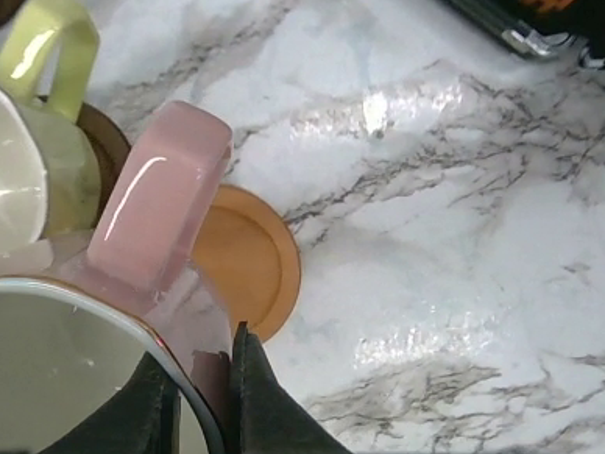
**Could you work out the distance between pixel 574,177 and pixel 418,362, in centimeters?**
12.4 centimeters.

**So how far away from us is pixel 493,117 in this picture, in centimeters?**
32.2 centimeters.

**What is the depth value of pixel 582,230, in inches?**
13.0 inches.

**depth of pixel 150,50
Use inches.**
12.0 inches.

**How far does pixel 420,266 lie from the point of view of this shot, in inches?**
12.8 inches.

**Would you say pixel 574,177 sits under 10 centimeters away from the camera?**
No.

